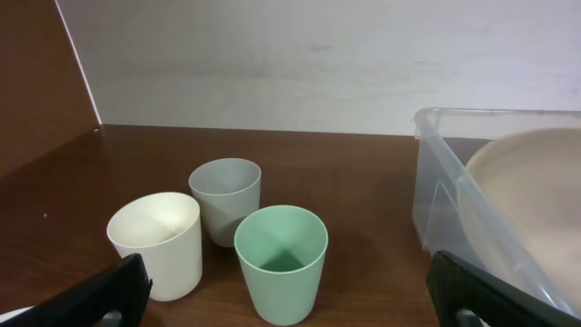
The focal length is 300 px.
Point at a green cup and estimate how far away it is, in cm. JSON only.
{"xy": [281, 237], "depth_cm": 28.6}
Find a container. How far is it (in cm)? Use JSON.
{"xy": [455, 131], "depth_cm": 34.6}
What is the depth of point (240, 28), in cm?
56.1
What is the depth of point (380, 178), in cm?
46.6
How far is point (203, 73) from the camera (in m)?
0.612
